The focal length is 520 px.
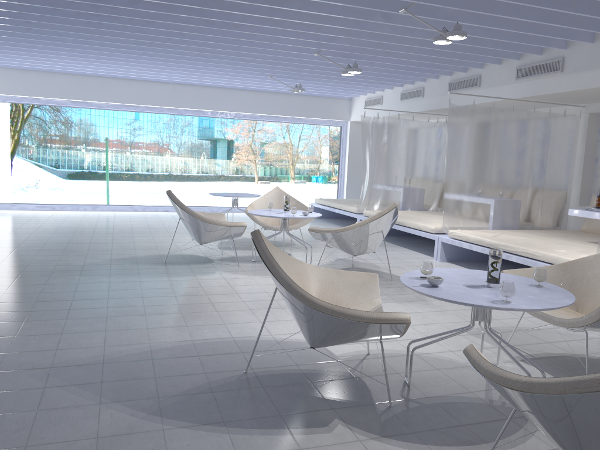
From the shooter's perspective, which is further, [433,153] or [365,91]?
[365,91]

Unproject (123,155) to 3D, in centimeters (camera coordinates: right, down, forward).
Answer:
(-383, -151, 1130)

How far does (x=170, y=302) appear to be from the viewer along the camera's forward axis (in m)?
3.94

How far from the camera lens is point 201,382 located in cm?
258

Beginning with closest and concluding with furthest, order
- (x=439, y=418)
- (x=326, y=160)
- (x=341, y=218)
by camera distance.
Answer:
(x=439, y=418) < (x=341, y=218) < (x=326, y=160)

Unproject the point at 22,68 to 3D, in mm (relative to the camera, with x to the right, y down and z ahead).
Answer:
(-4747, -2682, 8891)

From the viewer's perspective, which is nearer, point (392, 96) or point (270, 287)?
point (270, 287)

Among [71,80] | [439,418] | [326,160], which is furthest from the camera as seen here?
[326,160]

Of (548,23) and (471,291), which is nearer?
(471,291)

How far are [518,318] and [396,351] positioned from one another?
1.36 meters

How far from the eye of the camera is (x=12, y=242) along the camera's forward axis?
6.11 metres

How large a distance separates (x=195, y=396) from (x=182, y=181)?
385 inches

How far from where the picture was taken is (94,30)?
6.03 metres

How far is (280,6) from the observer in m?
4.61

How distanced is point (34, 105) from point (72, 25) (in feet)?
19.0

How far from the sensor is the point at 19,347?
2.92m

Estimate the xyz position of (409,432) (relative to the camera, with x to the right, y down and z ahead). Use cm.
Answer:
(46, 87, 219)

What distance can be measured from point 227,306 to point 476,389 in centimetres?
193

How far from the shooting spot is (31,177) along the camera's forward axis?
10775 mm

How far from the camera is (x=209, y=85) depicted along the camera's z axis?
9940mm

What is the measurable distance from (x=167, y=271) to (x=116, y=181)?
7.04m

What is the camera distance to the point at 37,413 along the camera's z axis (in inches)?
86.4

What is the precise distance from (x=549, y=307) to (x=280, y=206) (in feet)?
16.1
